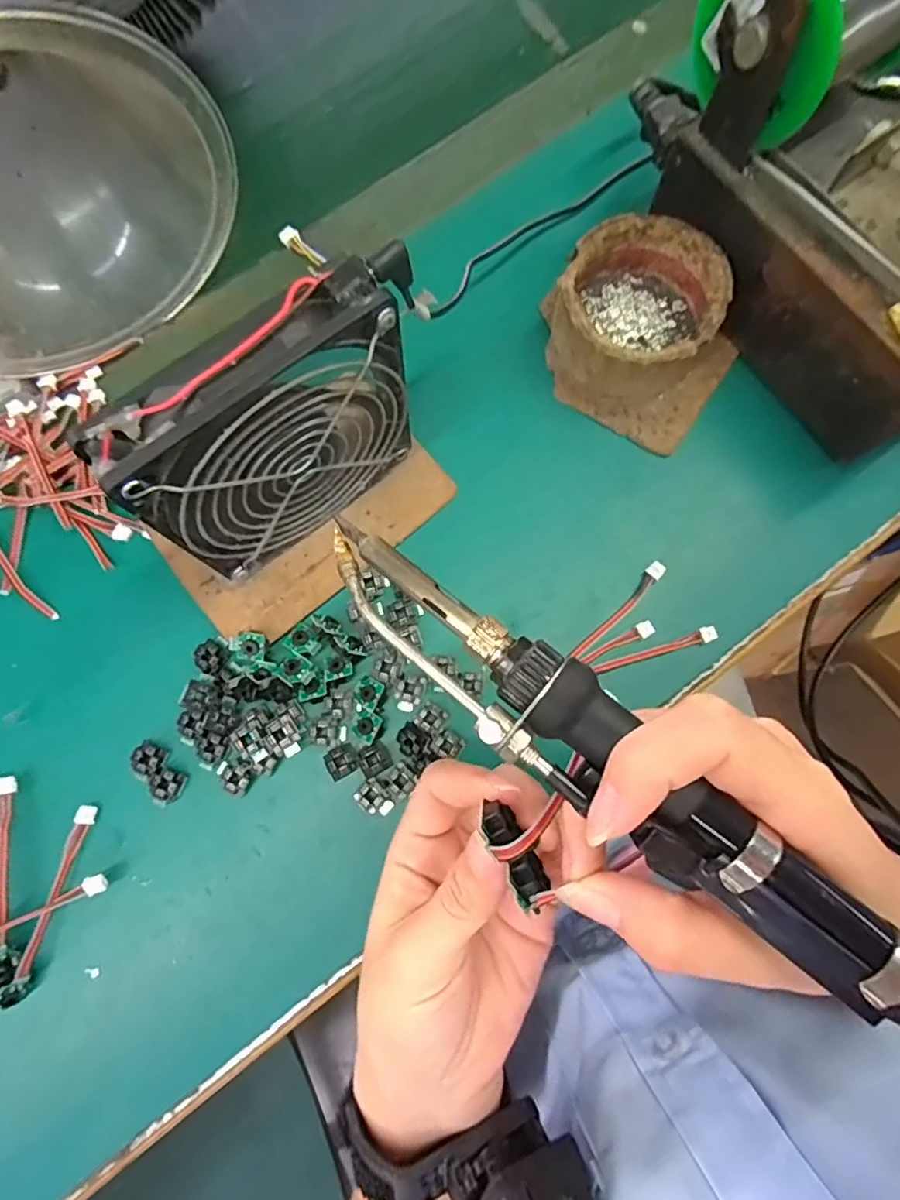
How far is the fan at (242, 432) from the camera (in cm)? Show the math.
Opposite edges: (98, 486), (413, 276)
Real size: about 16.5 cm
Size in pixels = sqrt((413 - 98)^2 + (486 - 276)^2) = 379 px
Focal length: about 570 px
Distance from the camera = focal length * real size / size in pixels = 570 * 16.5 / 379 = 24.8 cm
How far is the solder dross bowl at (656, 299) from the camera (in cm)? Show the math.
Opposite edges: (559, 289), (733, 289)
Real size: about 9.4 cm
Size in pixels = 733 - 559 = 174 px
Distance from the camera = focal length * real size / size in pixels = 570 * 9.4 / 174 = 30.8 cm
